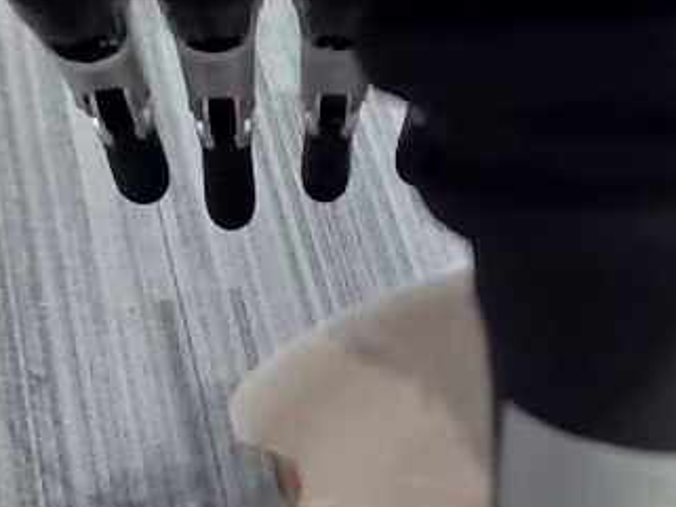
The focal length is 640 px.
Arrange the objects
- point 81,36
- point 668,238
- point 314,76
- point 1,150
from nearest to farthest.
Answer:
1. point 668,238
2. point 81,36
3. point 314,76
4. point 1,150

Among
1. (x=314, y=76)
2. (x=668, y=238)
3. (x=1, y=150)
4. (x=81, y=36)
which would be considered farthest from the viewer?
(x=1, y=150)

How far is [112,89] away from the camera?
0.135 meters

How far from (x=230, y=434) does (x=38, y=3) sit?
53.3 centimetres

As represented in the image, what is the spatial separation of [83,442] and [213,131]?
1.542 feet

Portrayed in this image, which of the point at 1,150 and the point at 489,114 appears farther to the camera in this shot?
the point at 1,150

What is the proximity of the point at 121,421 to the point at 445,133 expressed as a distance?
0.558 m

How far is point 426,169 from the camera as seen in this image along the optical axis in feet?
0.223

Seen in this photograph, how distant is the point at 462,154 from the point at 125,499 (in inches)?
21.80

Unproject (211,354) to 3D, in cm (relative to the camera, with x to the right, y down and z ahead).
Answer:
(-12.1, 9.8, 59.8)

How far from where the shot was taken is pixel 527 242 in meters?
0.062

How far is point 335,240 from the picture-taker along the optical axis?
0.678 m

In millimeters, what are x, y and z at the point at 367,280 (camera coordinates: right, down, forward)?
(30, 30, 667)

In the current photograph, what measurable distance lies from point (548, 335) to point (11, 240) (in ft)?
2.075

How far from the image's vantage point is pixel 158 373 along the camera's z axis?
0.580 meters

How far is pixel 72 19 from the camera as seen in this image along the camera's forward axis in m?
0.095

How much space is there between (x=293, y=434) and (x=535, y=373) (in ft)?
1.160

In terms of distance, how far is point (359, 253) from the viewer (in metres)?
0.677

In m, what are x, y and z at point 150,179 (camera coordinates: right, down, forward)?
(-0.050, -0.020, 0.169)

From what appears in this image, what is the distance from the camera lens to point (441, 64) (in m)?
0.060

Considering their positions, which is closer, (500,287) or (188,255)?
(500,287)

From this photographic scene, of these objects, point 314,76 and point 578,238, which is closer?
point 578,238

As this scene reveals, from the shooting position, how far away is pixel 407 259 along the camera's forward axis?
27.09 inches
